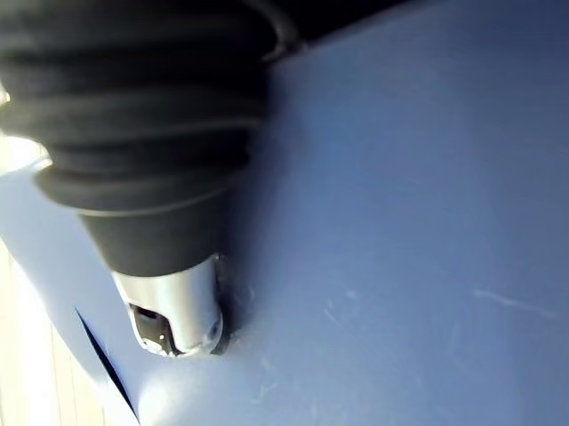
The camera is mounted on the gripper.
1. If I'm looking through this camera, how far away is the blue cover located at (400, 223)?
2.2 inches
2. If I'm looking through this camera, how far away is the surface at (321, 318)?
2.8 inches
3. If I'm looking through this camera, how far away is the surface at (153, 267)?
2.8 inches
4. If I'm looking through this camera, how far away is the surface at (189, 240)?
2.9 inches
5. If I'm looking through this camera, how far away is the surface at (276, 99)?
2.5 inches
6. If I'm looking through this camera, how far away is the surface at (160, 268)?
2.8 inches
7. Range to the surface at (277, 381)?
4.2 inches
8. What depth does the camera see the surface at (247, 308) at?
3.5 inches
